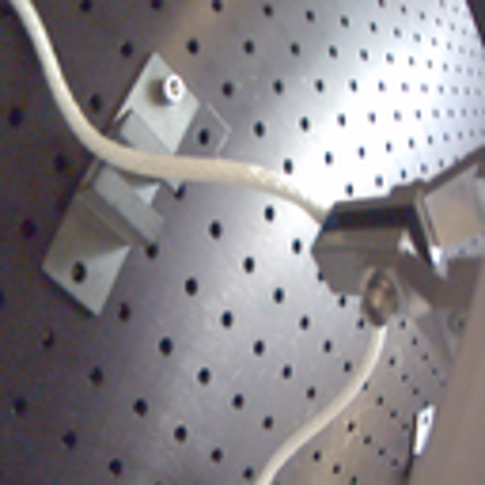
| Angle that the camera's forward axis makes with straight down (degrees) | 36 |
